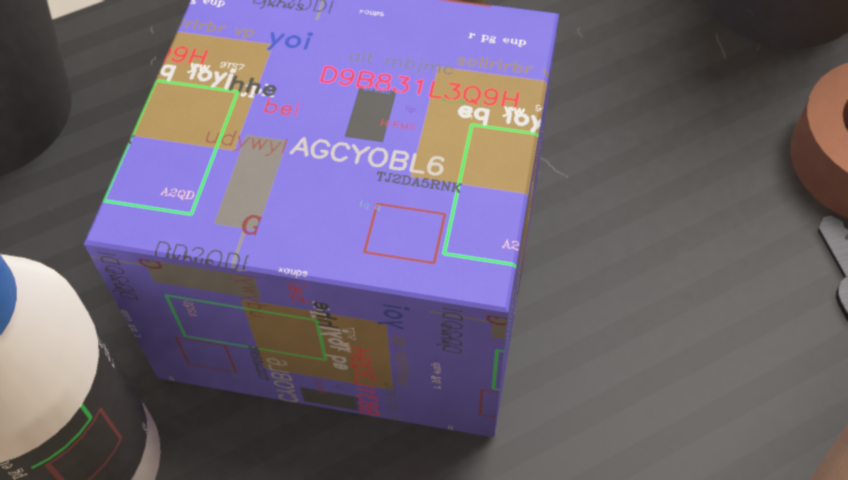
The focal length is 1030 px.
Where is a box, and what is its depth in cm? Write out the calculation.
Position in the image: (334, 203)
Edge pixels: (122, 158), (528, 226)
Apparent span = √((528 − 122)² + (226 − 158)²) = 412 px
Real span ≈ 9.9 cm
Depth = focal length × real span ÷ apparent span = 1030 × 9.9 ÷ 412 = 24.8 cm
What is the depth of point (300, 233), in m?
0.236
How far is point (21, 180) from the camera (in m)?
0.337
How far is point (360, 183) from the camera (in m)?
0.243
